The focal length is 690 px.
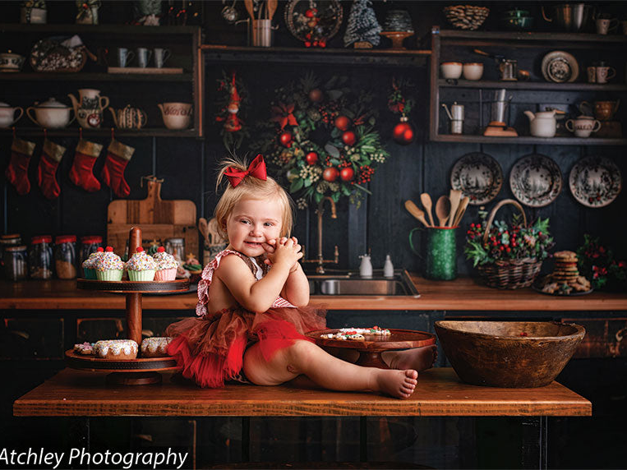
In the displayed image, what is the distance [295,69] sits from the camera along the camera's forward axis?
12.9 feet

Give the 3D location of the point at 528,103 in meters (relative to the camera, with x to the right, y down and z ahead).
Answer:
(1.26, -0.77, 4.01)

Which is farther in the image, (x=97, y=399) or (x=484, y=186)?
(x=484, y=186)

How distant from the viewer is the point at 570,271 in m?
3.43

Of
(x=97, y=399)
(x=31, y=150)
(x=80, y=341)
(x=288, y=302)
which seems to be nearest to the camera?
(x=97, y=399)

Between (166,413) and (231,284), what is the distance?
382mm

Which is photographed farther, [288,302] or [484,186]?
[484,186]

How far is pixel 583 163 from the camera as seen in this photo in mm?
4022

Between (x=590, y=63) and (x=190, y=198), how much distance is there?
7.97ft

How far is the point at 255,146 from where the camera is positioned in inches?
152

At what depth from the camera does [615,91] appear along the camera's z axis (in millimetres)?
3919

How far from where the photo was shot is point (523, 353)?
5.54 ft

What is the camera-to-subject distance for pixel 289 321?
189cm

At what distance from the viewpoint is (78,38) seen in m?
3.72

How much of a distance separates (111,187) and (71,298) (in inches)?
37.5

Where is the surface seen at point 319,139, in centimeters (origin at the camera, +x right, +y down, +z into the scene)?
(3, -55, 396)

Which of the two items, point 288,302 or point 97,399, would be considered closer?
point 97,399

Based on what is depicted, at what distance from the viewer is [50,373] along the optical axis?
324cm

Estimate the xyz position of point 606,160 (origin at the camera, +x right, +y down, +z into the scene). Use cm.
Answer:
(171, -44, 403)

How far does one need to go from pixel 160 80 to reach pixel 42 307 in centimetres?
132

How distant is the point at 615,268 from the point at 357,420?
5.15 ft

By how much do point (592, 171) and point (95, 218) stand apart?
2.91 metres

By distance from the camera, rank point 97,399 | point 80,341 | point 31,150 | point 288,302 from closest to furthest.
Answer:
point 97,399 < point 288,302 < point 80,341 < point 31,150
